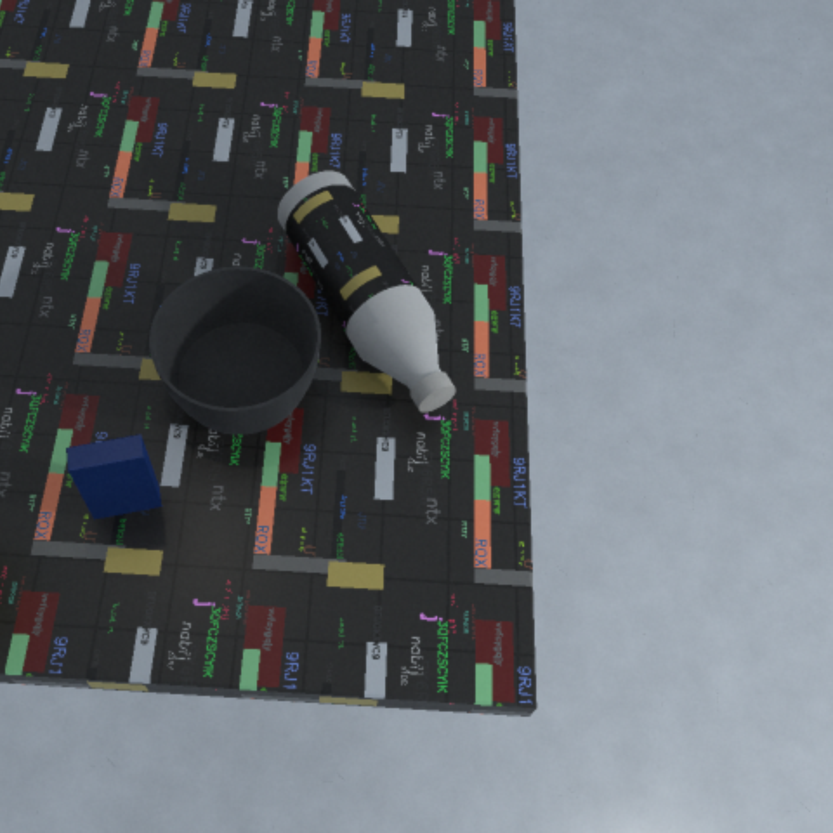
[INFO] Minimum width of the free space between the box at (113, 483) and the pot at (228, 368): 4.4 cm
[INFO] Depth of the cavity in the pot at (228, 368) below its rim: 5.5 cm
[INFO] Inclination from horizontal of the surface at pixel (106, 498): 90 degrees
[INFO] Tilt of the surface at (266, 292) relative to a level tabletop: 81 degrees
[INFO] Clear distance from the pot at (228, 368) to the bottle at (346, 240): 2.2 cm
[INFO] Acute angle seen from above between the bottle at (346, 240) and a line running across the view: 61 degrees
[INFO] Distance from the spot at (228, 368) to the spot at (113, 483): 14.1 cm
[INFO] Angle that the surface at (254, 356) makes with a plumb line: 90 degrees
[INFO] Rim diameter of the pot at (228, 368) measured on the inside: 11.5 cm
